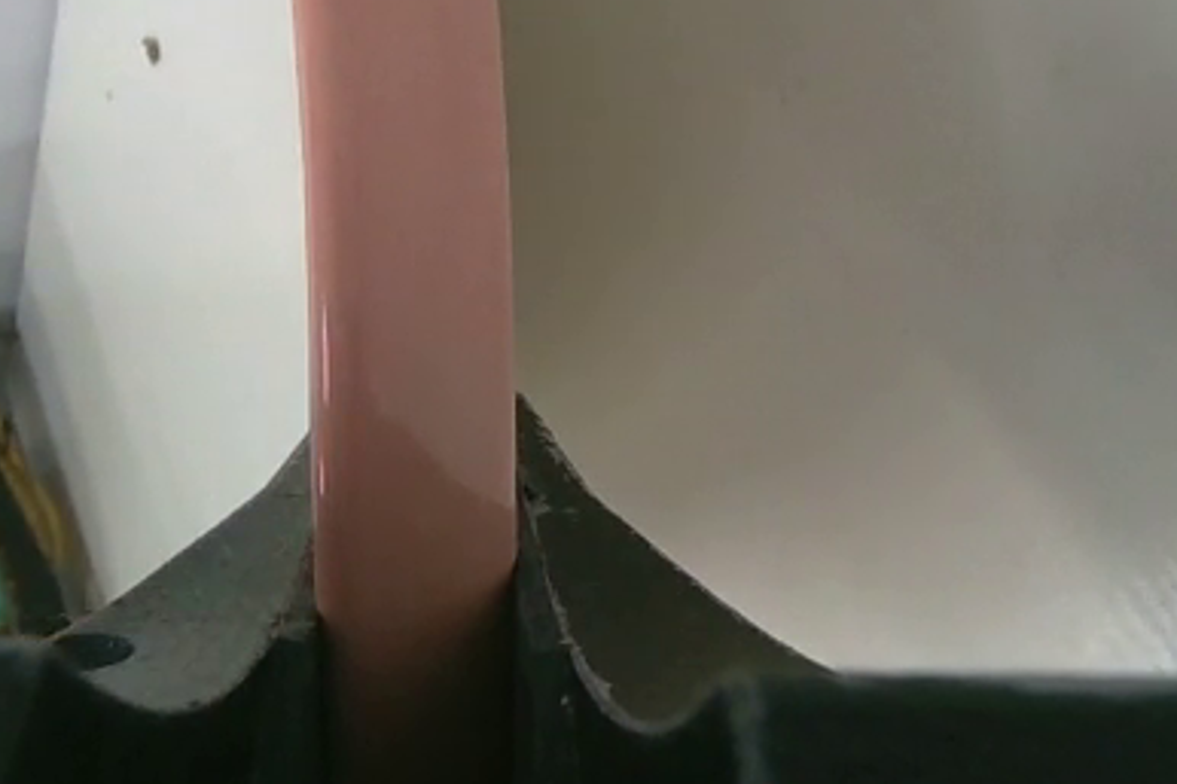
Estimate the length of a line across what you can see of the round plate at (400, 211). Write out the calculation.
Actual span ≈ 1.4 cm
Opposite edges: (308, 216), (506, 207)
Span in the image = sqrt((506 - 308)^2 + (216 - 207)^2) = 198 px
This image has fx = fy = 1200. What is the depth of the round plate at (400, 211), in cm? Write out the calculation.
Distance from the camera = focal length * actual span / span in the image = 1200 * 1.4 / 198 = 8.5 cm
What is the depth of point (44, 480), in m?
0.782
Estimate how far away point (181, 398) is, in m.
0.458
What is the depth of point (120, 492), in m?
0.585
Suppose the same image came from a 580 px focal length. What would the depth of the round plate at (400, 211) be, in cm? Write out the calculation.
Distance from the camera = focal length * actual span / span in the image = 580 * 1.4 / 198 = 4.1 cm
